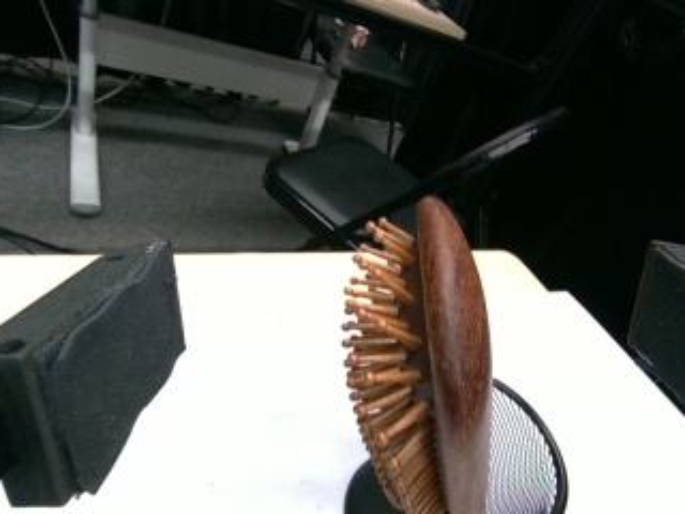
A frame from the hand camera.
Give the 3D distance separating pixel (120, 489) and pixel (255, 444). Report lengths in centimetres.

About 7.5 cm apart.

Give the 3D distance separating pixel (551, 324) and pixel (287, 97). Report lengths in centimetres.

About 144.2 cm apart.

Give the 3D distance separating pixel (386, 138) and pixel (662, 213). Report lengths in centimetres.

About 149.7 cm apart.

In this picture, how far from the camera is pixel (662, 213)? Report lengths in centimetres.

107.7 cm or so.

Find the distance between pixel (255, 444) and the camera. Report lengths in centimetres.

Approximately 29.1 cm.

camera to pixel (120, 489) distance pls
Report lengths in centimetres.

About 24.9 cm from the camera.

How far is pixel (386, 138) from me, looking through this camera? Report lengths in centimetres.

Looks like 237.3 cm.

Is pixel (287, 97) at less than 78 cm from the camera?

No.

